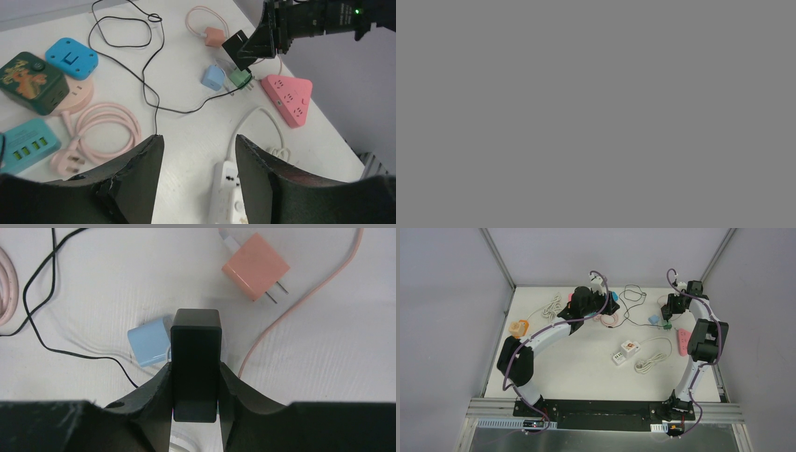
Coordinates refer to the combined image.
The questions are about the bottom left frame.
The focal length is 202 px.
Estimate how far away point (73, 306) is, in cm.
22.7
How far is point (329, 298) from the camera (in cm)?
18.5
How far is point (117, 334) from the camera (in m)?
0.225
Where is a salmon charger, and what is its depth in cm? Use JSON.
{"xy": [255, 266], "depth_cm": 16.8}
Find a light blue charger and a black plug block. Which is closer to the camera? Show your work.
Light blue charger: pixel (149, 341), depth ≈ 20.1 cm
Black plug block: pixel (195, 354), depth ≈ 11.6 cm
Comparison: 11.6 < 20.1
Closer: black plug block
